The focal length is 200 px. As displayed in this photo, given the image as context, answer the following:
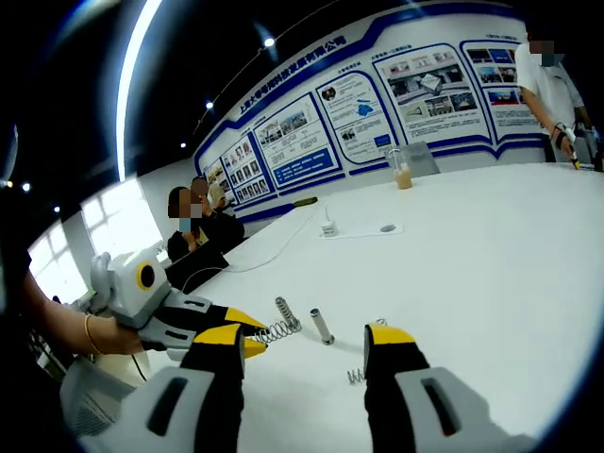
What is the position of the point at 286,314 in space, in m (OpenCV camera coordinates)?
(-0.028, 0.122, 0.279)

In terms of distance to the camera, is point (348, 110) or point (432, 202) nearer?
point (432, 202)

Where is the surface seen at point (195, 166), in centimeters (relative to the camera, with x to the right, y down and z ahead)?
(-276.7, -168.8, 426.1)

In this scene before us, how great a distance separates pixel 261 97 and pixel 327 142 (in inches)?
49.88

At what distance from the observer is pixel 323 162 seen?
7.908ft

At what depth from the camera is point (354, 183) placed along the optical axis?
2.329 m

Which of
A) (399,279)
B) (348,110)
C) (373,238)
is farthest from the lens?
(348,110)

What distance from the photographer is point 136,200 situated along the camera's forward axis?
3248mm

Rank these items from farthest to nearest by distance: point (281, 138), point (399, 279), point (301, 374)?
point (281, 138)
point (399, 279)
point (301, 374)

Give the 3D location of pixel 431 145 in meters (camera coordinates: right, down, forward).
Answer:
(1.283, -0.889, 1.571)

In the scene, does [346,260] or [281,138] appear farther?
[281,138]

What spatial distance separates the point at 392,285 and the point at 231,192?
4.030m

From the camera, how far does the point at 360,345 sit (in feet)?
0.688

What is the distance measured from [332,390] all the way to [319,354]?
0.060 metres

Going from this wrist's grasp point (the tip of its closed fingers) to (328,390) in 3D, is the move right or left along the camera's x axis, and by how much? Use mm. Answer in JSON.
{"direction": "right", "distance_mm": 21}

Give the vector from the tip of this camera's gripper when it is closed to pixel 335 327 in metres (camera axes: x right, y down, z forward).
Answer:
(0.038, 0.072, 0.130)

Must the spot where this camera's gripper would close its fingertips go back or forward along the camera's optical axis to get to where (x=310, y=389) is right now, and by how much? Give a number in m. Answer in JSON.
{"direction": "forward", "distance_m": 0.047}

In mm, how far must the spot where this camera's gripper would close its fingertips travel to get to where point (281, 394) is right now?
140

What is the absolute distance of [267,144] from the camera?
2.737 metres

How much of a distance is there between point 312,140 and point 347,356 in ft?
8.201

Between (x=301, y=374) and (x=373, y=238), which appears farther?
(x=373, y=238)

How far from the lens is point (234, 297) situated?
0.444 m

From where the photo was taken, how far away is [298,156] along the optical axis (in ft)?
8.394

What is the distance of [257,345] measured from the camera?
0.156m

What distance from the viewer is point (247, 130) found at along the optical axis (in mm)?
2811

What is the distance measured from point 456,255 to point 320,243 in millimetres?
366

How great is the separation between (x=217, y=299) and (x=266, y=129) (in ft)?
9.066
